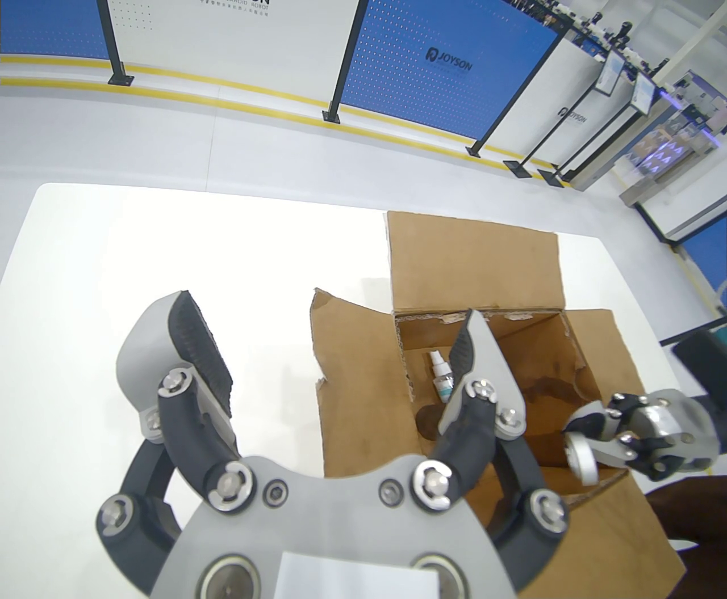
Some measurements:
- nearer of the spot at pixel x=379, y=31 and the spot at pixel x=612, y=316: spot at pixel x=612, y=316
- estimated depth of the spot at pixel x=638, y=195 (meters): 3.28
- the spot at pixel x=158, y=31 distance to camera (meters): 1.52
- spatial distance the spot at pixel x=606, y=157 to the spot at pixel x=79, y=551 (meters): 4.52
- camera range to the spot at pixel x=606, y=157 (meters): 2.80
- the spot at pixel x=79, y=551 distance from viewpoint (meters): 0.24
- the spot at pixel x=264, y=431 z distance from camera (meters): 0.36
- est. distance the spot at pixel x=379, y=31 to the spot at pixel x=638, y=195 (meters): 4.00
